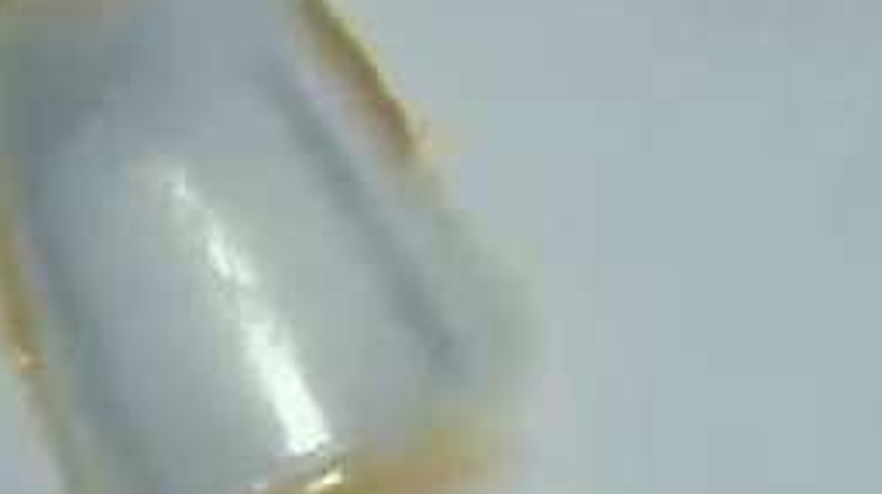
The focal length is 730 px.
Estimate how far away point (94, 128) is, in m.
0.261
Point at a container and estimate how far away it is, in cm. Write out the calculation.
Pixel: (221, 248)
Edges: (5, 339), (422, 163)
Size in the image = √((422 − 5)² + (339 − 163)²) = 453 px
True size ≈ 15.7 cm
Depth = focal length × true size / size in the image = 730 × 15.7 / 453 = 25.3 cm
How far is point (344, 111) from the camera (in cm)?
26.4
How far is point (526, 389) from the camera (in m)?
0.218
